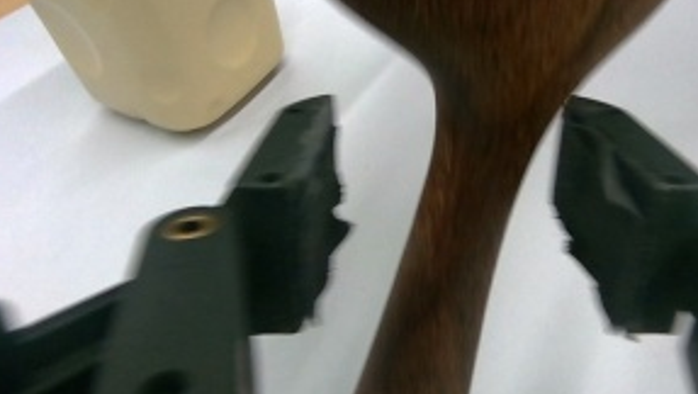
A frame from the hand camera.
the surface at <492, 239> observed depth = 9 centimeters
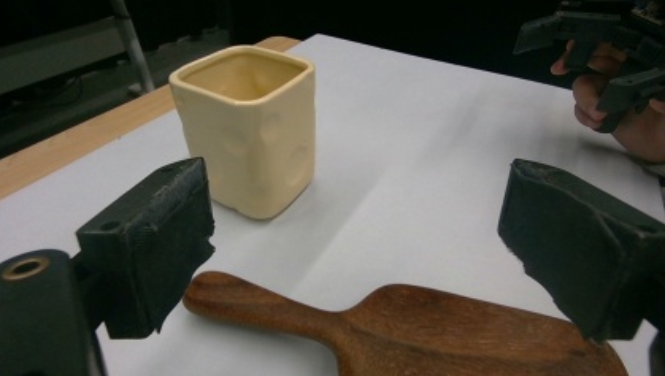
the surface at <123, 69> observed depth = 195 centimeters
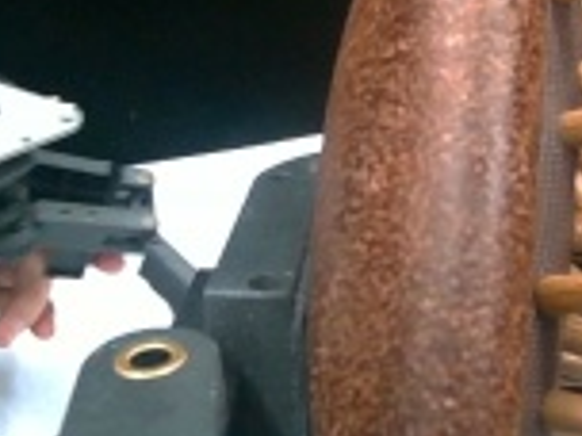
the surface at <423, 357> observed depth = 6 centimeters
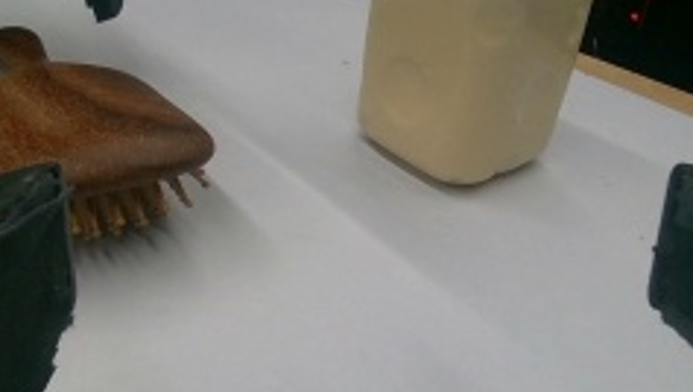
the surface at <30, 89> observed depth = 25 centimeters
